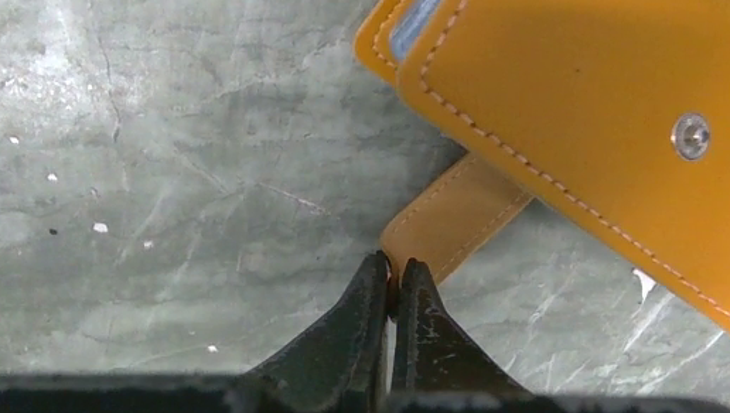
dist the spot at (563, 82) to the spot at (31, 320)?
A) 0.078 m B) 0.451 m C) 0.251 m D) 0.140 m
D)
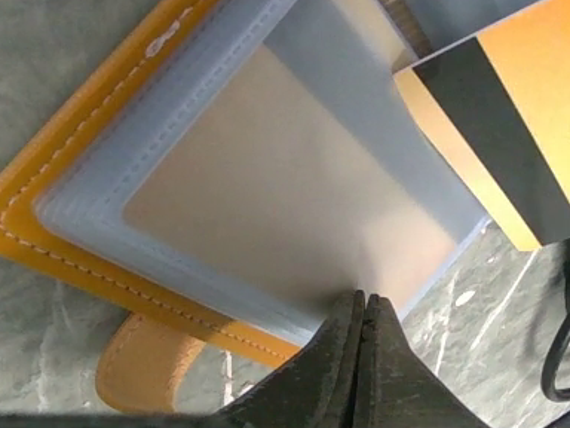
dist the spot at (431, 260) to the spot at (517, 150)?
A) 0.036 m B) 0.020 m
A)
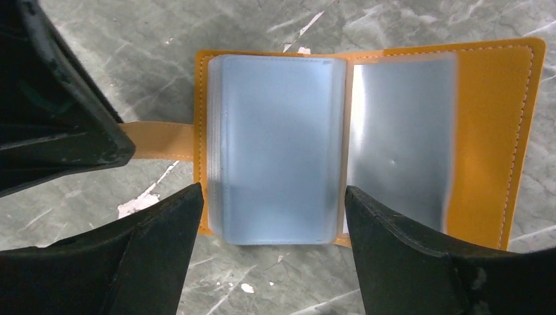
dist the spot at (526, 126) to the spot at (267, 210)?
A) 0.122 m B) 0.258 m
A)
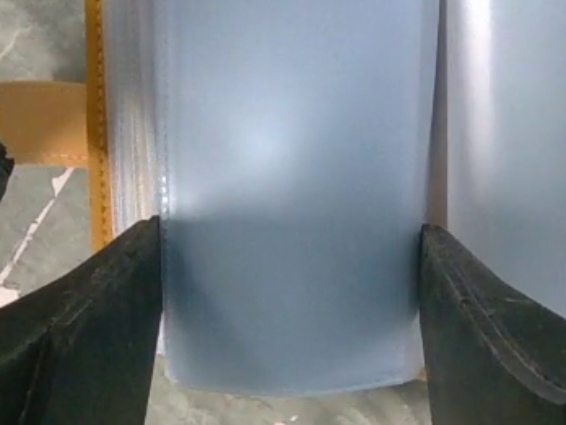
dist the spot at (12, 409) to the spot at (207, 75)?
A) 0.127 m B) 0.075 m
B)
